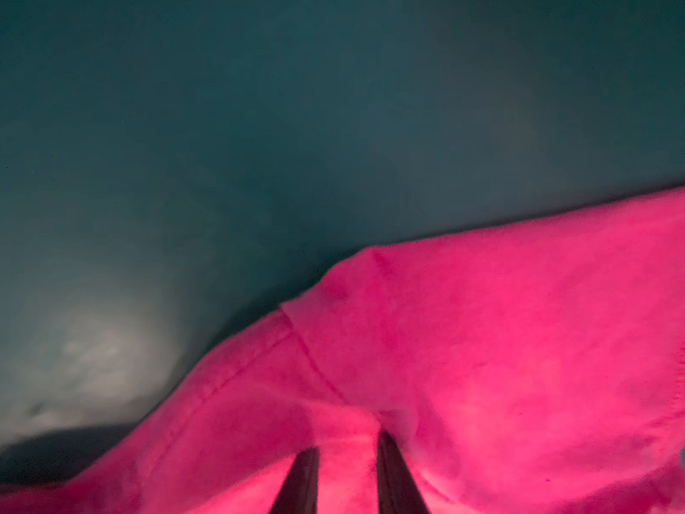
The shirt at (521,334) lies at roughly 10.2cm from the camera.
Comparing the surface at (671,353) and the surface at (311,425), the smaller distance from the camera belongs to the surface at (311,425).
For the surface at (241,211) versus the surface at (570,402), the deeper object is the surface at (570,402).
